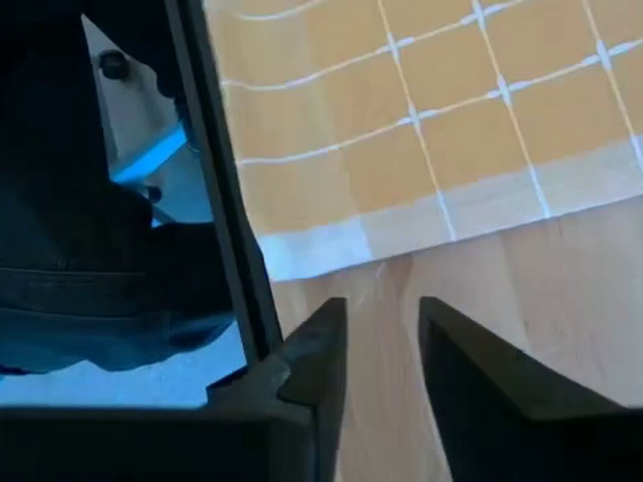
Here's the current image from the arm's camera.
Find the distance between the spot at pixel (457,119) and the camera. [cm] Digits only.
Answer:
16.2
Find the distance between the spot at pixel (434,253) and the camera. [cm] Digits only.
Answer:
16.6
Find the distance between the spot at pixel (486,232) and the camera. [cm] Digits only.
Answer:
15.9
